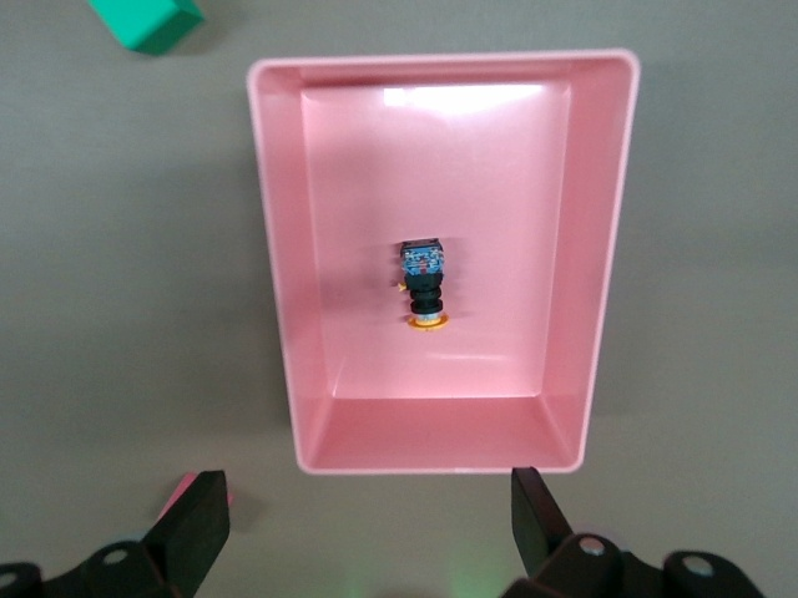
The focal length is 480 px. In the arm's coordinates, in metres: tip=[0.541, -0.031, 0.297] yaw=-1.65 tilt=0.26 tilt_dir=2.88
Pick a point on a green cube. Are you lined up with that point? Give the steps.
Green cube: at (147, 25)
Going straight down, the gripper lands at: (400, 257)
Offset right in the picture ~ -0.172 m
Offset up in the picture ~ 0.176 m
Picture right, in the arm's axes = (cos(yaw), sin(yaw)) = (cos(-1.65), sin(-1.65)) = (-0.079, -0.997)
Picture up, in the arm's axes = (-sin(yaw), cos(yaw)) = (0.997, -0.079)
Move = offset right * picture right + offset up * picture up = -0.172 * (-0.079, -0.997) + 0.176 * (0.997, -0.079) = (0.189, 0.158) m
New position = tip + move = (0.541, -0.031) + (0.189, 0.158) = (0.730, 0.127) m
Length of the move = sqrt(0.189**2 + 0.158**2) = 0.246 m
Lined up (within 0.02 m)? 0.246 >= 0.02, so no
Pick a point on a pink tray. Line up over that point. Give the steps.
Pink tray: at (491, 155)
Going straight down, the gripper lands at: (400, 257)
Offset right in the picture ~ 0.078 m
Offset up in the picture ~ 0.082 m
Picture right, in the arm's axes = (cos(yaw), sin(yaw)) = (cos(-1.65), sin(-1.65)) = (-0.079, -0.997)
Picture up, in the arm's axes = (-sin(yaw), cos(yaw)) = (0.997, -0.079)
Move = offset right * picture right + offset up * picture up = 0.078 * (-0.079, -0.997) + 0.082 * (0.997, -0.079) = (0.076, -0.084) m
New position = tip + move = (0.541, -0.031) + (0.076, -0.084) = (0.617, -0.115) m
Length of the move = sqrt(0.076**2 + (-0.084)**2) = 0.113 m
Lined up before moving (within 0.02 m)? 0.113 >= 0.02, so no
